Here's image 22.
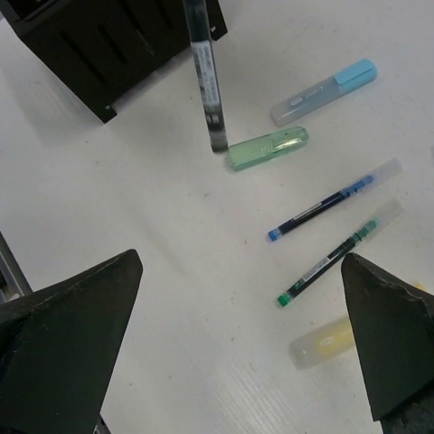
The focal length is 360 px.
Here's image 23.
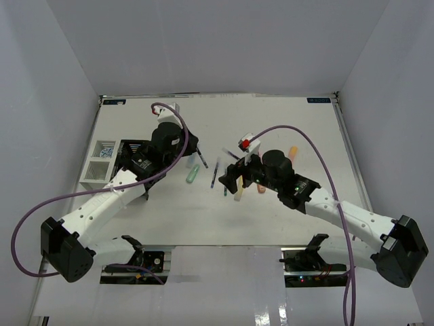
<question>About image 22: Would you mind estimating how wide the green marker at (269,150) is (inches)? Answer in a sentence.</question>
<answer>From the image, the width of the green marker at (269,150) is estimated at 1 in.</answer>
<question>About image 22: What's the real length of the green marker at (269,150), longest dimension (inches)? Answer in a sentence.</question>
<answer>The object referred to as the green marker at (269,150) is roughly 3 in long.</answer>
